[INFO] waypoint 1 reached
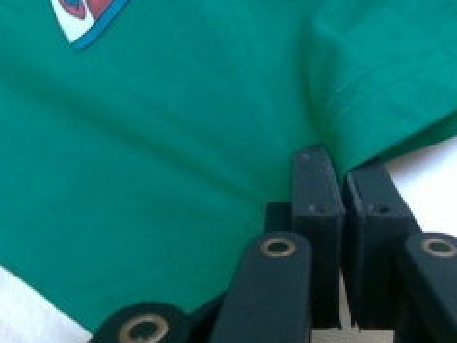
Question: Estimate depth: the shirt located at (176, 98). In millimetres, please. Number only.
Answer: 150

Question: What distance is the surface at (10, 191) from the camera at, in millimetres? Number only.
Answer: 168

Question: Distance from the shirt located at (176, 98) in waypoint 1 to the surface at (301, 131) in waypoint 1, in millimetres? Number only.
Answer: 47

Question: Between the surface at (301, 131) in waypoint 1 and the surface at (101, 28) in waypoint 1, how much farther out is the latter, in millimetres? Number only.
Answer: 41

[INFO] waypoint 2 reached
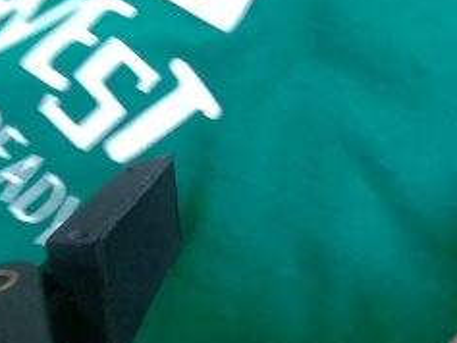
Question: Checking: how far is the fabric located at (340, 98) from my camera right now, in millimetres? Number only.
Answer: 110

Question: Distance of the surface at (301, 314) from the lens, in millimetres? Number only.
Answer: 102

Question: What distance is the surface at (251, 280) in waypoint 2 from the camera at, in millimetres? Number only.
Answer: 105

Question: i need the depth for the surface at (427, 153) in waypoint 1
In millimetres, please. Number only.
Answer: 116

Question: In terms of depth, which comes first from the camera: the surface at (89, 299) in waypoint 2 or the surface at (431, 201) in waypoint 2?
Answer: surface at (89, 299) in waypoint 2

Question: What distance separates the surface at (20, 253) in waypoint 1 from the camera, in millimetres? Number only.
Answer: 160

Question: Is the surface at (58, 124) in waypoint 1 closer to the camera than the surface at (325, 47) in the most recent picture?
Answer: no

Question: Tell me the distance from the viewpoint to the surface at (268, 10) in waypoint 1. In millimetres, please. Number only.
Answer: 149

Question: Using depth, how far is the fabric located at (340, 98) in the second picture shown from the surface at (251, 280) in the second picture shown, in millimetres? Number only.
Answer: 53

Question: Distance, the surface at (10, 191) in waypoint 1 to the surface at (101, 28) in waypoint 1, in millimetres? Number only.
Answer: 70

